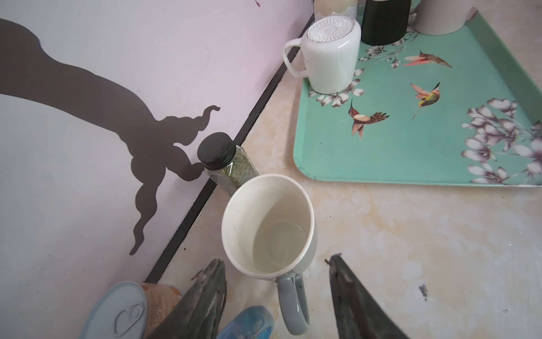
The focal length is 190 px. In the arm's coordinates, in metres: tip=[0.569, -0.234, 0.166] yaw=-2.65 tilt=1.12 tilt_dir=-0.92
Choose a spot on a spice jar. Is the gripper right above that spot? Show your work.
Spice jar: at (222, 158)
Spot straight below the gripper: (298, 284)
Error right in the picture ~ -0.070 m
Error up in the picture ~ 0.111 m
Picture right, in the arm's axes = (cos(yaw), sin(yaw)) = (cos(-2.65), sin(-2.65)) = (-0.882, -0.472)
Picture up, in the arm's axes = (-sin(yaw), cos(yaw)) = (0.472, -0.882)
Move = error right * picture right + error up * picture up = -0.070 * (-0.882, -0.472) + 0.111 * (0.472, -0.882) = (0.114, -0.065) m
Goal = tip + move = (0.569, -0.234) + (0.114, -0.065) = (0.683, -0.299) m
Distance to move = sqrt(0.114**2 + (-0.065)**2) = 0.131 m
Lined up (within 0.02 m)? 0.131 >= 0.02, so no
